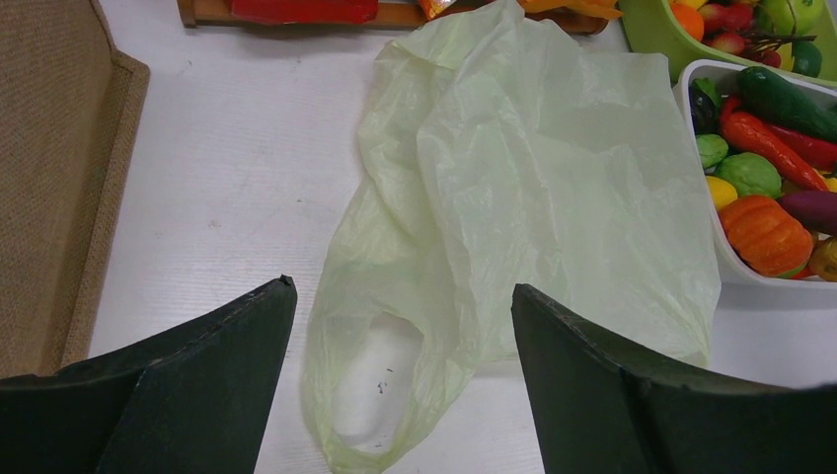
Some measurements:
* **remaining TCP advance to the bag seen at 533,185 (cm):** 16.0
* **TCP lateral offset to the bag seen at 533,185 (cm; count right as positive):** 9.3
